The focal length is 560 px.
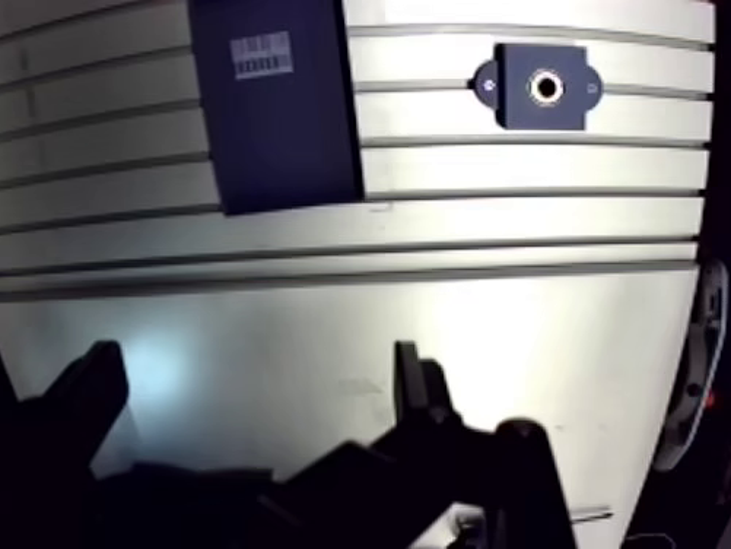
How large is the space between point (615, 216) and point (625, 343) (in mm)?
141

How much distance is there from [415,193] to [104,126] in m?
0.30

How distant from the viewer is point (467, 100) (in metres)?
0.47

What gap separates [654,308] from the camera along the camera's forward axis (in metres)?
0.53

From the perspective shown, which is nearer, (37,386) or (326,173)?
(326,173)

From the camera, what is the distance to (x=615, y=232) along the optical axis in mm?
516

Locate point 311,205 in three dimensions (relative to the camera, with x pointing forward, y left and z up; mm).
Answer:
(482, 47, 60)

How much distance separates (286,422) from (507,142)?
36.8 centimetres

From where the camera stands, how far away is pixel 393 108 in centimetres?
47.3

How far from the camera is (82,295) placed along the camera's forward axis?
0.53m

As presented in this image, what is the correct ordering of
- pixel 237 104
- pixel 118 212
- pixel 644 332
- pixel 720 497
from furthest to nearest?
pixel 720 497, pixel 644 332, pixel 118 212, pixel 237 104

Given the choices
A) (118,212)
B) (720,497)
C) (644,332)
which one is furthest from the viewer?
(720,497)

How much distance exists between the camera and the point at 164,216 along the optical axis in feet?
1.68

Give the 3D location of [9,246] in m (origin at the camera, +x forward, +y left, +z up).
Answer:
(0.520, 0.387, 0.034)

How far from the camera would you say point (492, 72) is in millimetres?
450

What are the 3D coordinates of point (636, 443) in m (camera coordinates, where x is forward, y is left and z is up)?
(0.603, -0.332, -0.203)

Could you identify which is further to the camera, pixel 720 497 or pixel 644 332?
pixel 720 497

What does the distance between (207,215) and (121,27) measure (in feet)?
0.65

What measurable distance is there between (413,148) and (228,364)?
28.5 centimetres

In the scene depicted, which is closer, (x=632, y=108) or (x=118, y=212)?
(x=632, y=108)

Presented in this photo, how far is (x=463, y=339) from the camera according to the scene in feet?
1.82

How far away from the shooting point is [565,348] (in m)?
0.55

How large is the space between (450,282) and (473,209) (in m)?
0.07
